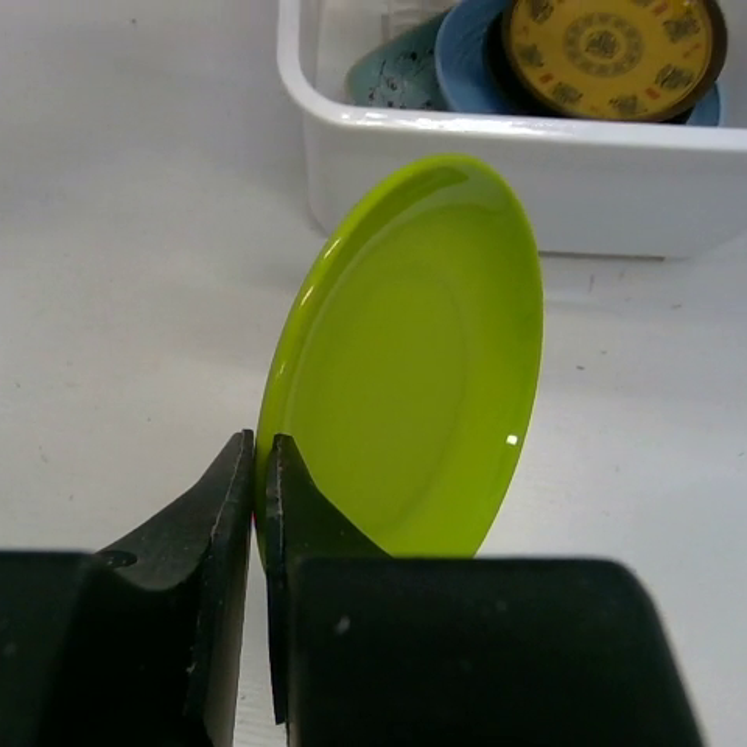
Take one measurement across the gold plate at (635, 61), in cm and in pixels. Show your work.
Real span ≈ 13.8 cm
Edge pixels: (509, 60), (722, 60)
Span in the image = 722 - 509 = 213 px
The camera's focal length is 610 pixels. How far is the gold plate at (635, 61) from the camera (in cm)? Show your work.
Depth = focal length · real span / span in the image = 610 · 13.8 / 213 = 39.5 cm
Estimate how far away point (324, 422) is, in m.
0.169
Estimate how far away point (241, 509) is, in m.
0.113
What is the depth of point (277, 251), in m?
0.459
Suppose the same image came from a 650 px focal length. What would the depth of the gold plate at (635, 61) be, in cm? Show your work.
Depth = focal length · real span / span in the image = 650 · 13.8 / 213 = 42.1 cm
